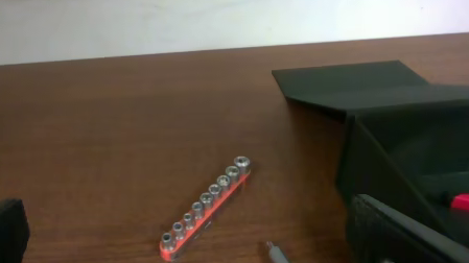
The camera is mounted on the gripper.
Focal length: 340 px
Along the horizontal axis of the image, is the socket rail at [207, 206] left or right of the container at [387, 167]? left
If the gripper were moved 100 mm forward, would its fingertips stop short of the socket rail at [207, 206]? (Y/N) Y
